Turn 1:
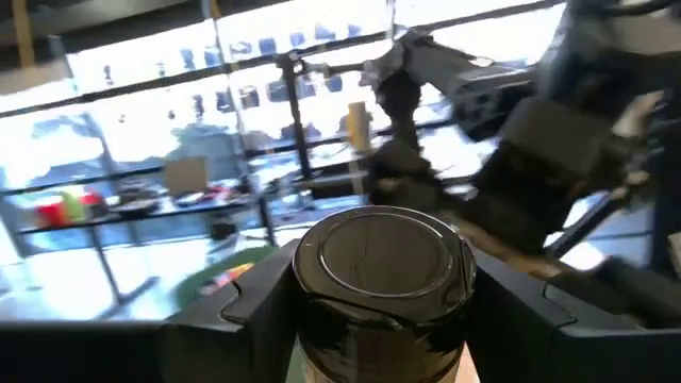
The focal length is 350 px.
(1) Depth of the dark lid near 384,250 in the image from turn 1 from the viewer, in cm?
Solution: 9
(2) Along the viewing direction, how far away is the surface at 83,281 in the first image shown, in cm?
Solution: 313
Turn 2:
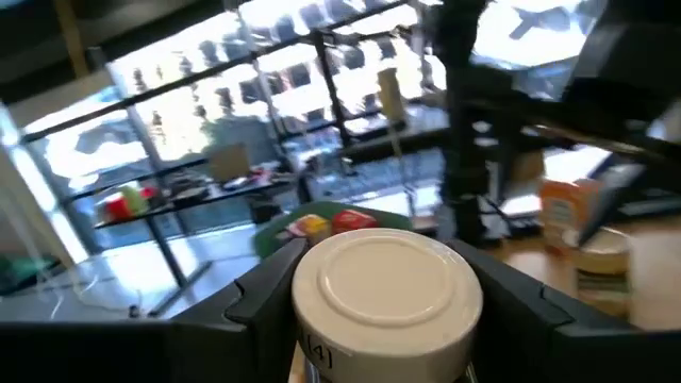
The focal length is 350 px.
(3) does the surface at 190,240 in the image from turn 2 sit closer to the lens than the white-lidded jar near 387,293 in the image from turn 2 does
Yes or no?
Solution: no
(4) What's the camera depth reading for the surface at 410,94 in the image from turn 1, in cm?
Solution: 52
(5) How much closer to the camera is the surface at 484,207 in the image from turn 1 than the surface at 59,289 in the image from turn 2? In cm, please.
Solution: 340
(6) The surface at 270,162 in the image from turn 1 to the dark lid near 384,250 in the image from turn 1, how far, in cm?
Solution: 337
